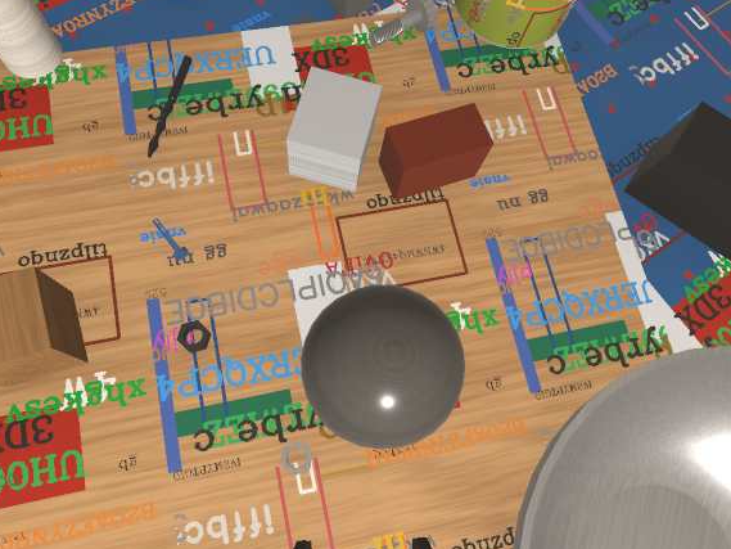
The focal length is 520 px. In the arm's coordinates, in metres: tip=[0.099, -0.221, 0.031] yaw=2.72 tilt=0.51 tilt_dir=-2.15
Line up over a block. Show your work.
Block: at (13, 328)
Where the gripper would land: (341, 507)
Offset right in the picture ≈ -0.129 m
Offset up in the picture ≈ 0.073 m
Picture right, in the arm's axes = (cos(yaw), sin(yaw)) = (cos(2.72), sin(2.72)) = (-0.912, 0.409)
Picture up, in the arm's axes = (-sin(yaw), cos(yaw)) = (-0.409, -0.912)
Move = offset right · picture right + offset up · picture up = -0.129 · (-0.912, 0.409) + 0.073 · (-0.409, -0.912) = (0.088, -0.119) m
Target = tip + move = (0.099, -0.221) + (0.088, -0.119) = (0.187, -0.340) m
Length of the move = √(0.088² + (-0.119)²) = 0.148 m
Lined up to begin with (within 0.02 m)? 0.148 ≥ 0.02, so no
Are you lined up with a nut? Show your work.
Nut: at (285, 458)
Where the gripper would land: (341, 507)
Offset right in the picture ≈ -0.024 m
Offset up in the picture ≈ 0.022 m
Picture right, in the arm's axes = (cos(yaw), sin(yaw)) = (cos(2.72), sin(2.72)) = (-0.912, 0.409)
Picture up, in the arm's axes = (-sin(yaw), cos(yaw)) = (-0.409, -0.912)
Move = offset right · picture right + offset up · picture up = -0.024 · (-0.912, 0.409) + 0.022 · (-0.409, -0.912) = (0.013, -0.030) m
Target = tip + move = (0.099, -0.221) + (0.013, -0.030) = (0.112, -0.251) m
Length of the move = √(0.013² + (-0.030)²) = 0.033 m
Lined up (within 0.02 m)? 0.033 ≥ 0.02, so no
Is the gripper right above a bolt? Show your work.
Bolt: at (179, 251)
Where the gripper would land: (341, 507)
Offset right in the picture ≈ -0.076 m
Offset up in the picture ≈ 0.117 m
Picture right, in the arm's axes = (cos(yaw), sin(yaw)) = (cos(2.72), sin(2.72)) = (-0.912, 0.409)
Picture up, in the arm's axes = (-sin(yaw), cos(yaw)) = (-0.409, -0.912)
Move = offset right · picture right + offset up · picture up = -0.076 · (-0.912, 0.409) + 0.117 · (-0.409, -0.912) = (0.021, -0.138) m
Target = tip + move = (0.099, -0.221) + (0.021, -0.138) = (0.120, -0.359) m
Length of the move = √(0.021² + (-0.138)²) = 0.140 m
Lined up (within 0.02 m)? 0.140 ≥ 0.02, so no
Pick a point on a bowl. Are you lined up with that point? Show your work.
Bowl: at (675, 518)
Where the gripper would land: (341, 507)
Offset right in the picture ≈ 0.152 m
Offset up in the picture ≈ -0.009 m
Picture right, in the arm's axes = (cos(yaw), sin(yaw)) = (cos(2.72), sin(2.72)) = (-0.912, 0.409)
Picture up, in the arm's axes = (-sin(yaw), cos(yaw)) = (-0.409, -0.912)
Move = offset right · picture right + offset up · picture up = 0.152 · (-0.912, 0.409) + (-0.009) · (-0.409, -0.912) = (-0.135, 0.070) m
Target = tip + move = (0.099, -0.221) + (-0.135, 0.070) = (-0.036, -0.151) m
Length of the move = √((-0.135)² + 0.070²) = 0.152 m
Lined up (within 0.02 m)? 0.152 ≥ 0.02, so no
